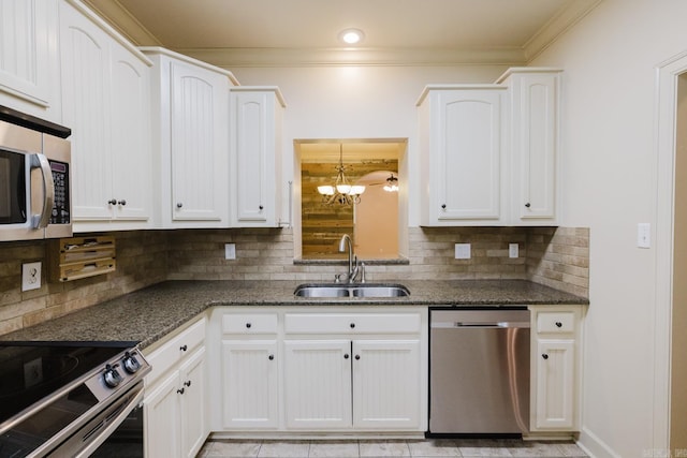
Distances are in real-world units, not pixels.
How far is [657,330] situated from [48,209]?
101 inches

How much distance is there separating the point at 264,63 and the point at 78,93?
1.45 metres

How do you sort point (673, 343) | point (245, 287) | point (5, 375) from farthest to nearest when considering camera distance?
point (245, 287), point (673, 343), point (5, 375)

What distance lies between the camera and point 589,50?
1.95 m

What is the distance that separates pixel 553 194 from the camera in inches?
86.7

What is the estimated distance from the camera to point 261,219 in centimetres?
229

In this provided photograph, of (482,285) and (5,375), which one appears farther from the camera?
(482,285)

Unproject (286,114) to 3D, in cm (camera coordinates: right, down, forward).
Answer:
(-45, -91, 260)

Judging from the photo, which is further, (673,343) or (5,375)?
(673,343)

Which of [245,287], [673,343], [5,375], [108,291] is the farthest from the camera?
[245,287]

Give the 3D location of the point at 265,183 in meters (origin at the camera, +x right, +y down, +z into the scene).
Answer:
(-0.54, -0.31, 2.28)

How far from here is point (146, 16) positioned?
7.00 ft

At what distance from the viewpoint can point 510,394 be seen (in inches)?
77.7

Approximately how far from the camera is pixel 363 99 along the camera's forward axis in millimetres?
2596

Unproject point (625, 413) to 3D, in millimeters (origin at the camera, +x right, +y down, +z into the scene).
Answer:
(1467, 961, 1711)

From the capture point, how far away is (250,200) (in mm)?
2279

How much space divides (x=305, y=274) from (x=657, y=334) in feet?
6.83

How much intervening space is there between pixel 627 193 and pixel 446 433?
66.6 inches

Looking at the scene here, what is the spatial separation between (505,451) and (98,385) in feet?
7.05

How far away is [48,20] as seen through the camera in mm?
1258

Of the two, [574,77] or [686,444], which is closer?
[686,444]

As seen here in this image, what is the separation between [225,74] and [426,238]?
188cm

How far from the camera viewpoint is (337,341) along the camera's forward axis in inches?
78.7
